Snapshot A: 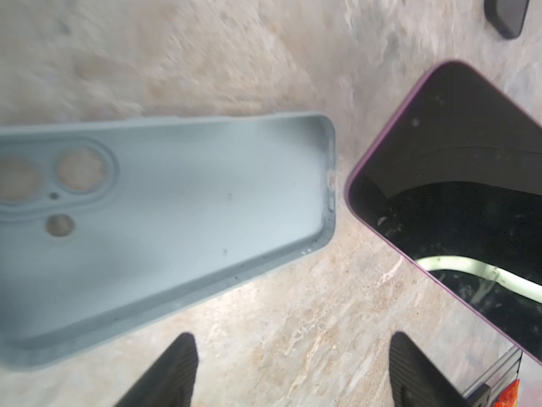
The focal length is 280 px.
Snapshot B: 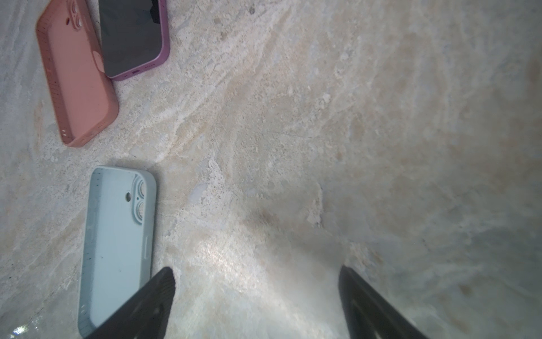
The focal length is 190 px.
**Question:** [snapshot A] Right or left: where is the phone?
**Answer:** right

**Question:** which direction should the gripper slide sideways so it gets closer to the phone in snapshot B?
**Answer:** left

